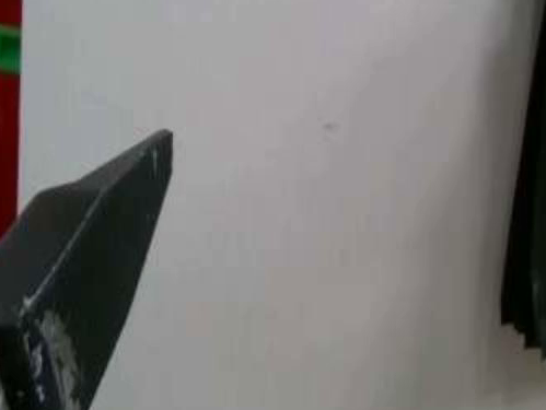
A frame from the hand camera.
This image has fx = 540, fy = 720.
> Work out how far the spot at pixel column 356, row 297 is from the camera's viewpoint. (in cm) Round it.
46
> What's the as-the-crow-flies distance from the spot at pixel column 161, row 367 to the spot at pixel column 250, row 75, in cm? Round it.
21
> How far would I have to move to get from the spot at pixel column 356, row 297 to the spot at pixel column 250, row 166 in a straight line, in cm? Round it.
12
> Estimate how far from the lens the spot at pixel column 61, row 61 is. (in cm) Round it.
48
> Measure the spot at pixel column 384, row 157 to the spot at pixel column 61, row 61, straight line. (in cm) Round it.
28
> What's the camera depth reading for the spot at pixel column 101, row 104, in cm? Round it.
48
